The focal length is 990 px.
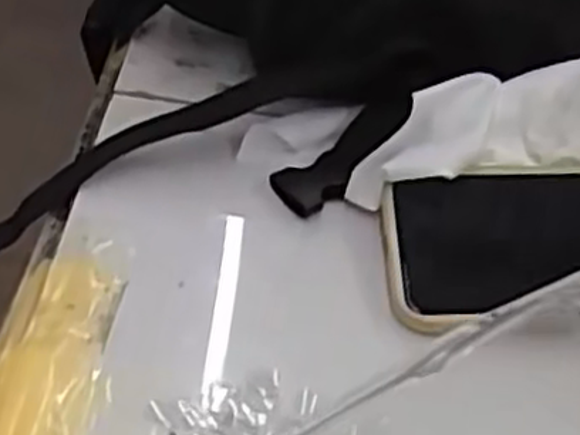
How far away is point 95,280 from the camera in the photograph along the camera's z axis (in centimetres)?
40.8

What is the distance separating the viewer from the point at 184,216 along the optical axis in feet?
1.44

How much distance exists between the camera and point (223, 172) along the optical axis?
47.1 centimetres

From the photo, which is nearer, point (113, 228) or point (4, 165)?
point (113, 228)

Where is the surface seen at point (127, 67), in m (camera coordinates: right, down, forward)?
(-0.084, -0.077, 0.504)

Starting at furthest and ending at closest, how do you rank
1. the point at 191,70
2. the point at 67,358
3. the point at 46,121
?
the point at 46,121
the point at 191,70
the point at 67,358

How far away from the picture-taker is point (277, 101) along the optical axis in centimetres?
47.4

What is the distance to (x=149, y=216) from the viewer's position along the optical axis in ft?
1.44

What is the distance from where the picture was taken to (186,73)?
50.4 centimetres

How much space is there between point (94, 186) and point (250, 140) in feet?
0.26

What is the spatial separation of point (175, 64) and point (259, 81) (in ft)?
0.22

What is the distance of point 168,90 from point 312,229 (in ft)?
0.35

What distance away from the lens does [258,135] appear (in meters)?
0.48

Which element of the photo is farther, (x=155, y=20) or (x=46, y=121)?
(x=46, y=121)

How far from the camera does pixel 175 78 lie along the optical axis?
502mm

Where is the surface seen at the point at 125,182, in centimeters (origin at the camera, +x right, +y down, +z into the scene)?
(-7.6, -1.6, 45.6)

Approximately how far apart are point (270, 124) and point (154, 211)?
0.244 feet

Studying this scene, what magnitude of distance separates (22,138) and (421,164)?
1.06 meters

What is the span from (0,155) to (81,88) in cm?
19.8

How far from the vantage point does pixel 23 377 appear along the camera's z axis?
372 mm

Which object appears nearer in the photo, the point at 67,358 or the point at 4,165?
the point at 67,358

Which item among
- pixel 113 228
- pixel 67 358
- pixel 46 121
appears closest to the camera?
pixel 67 358

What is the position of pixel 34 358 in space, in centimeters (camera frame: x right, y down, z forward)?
(-9.8, 5.4, 37.9)
